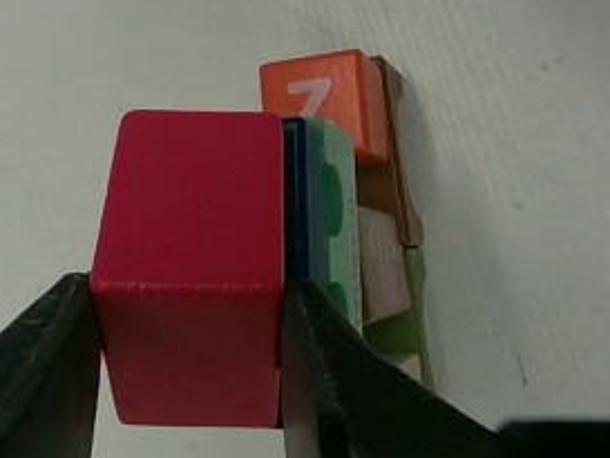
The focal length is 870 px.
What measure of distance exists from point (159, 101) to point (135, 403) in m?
0.186

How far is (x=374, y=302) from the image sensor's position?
22.8cm

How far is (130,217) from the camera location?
14.7 cm

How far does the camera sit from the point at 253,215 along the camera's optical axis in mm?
150

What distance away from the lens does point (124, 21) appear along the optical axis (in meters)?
0.332

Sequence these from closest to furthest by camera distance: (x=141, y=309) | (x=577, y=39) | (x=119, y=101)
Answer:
(x=141, y=309) → (x=577, y=39) → (x=119, y=101)

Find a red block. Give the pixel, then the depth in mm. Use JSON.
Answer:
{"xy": [191, 293], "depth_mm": 142}

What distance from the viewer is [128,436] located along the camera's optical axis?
32.7 centimetres

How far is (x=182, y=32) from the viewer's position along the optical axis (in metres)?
0.325

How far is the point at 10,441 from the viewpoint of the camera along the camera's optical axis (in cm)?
8.3

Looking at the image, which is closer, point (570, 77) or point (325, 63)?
point (325, 63)

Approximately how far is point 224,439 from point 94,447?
0.174 feet

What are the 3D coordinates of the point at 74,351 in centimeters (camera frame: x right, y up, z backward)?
(-3.3, -1.7, -12.2)

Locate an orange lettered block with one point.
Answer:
(327,103)

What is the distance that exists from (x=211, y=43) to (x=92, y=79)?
2.01 inches

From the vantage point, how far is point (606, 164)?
0.935ft

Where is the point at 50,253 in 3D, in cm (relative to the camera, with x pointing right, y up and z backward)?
(-10.1, -1.0, -33.8)

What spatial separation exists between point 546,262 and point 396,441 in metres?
0.218

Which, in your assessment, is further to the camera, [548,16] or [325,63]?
[548,16]
